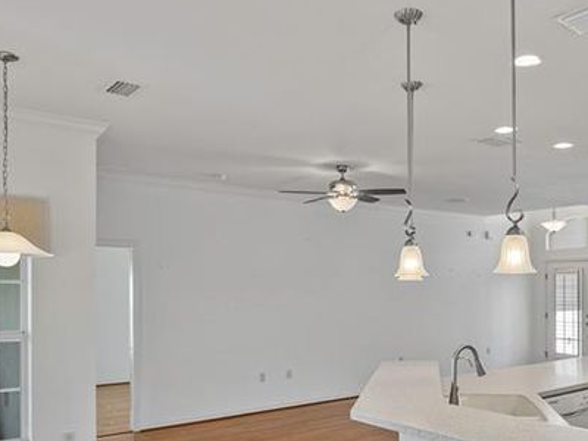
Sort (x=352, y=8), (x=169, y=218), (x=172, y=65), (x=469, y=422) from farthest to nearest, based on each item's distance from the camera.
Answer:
1. (x=169, y=218)
2. (x=172, y=65)
3. (x=352, y=8)
4. (x=469, y=422)

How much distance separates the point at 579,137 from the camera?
4743 mm

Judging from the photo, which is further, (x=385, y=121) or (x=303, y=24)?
(x=385, y=121)

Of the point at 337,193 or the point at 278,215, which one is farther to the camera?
the point at 278,215

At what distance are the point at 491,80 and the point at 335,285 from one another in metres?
5.15

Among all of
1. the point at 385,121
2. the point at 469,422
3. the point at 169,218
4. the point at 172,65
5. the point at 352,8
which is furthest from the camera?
the point at 169,218

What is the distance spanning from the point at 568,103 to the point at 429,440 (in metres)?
2.70

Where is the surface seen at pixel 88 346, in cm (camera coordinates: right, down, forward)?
(-149, 97, 469)

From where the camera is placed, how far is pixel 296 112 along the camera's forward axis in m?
4.39

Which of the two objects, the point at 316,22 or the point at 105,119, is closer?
the point at 316,22

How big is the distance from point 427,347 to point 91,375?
19.1ft

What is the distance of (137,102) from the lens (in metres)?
4.29

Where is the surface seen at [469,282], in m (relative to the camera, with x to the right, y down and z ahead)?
(3.00, 1.07, 9.86)

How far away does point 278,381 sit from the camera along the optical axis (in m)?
7.71

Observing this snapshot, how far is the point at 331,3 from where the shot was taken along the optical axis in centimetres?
273

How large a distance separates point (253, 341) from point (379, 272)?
2300 mm

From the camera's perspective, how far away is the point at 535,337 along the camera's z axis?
10.4m

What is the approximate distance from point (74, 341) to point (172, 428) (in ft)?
8.49

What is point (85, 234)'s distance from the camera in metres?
4.77

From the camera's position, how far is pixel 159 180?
7056mm

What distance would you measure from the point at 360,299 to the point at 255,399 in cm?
213

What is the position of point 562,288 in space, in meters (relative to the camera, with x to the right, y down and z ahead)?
(4.83, 1.23, 10.21)

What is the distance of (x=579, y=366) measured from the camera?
14.9 feet
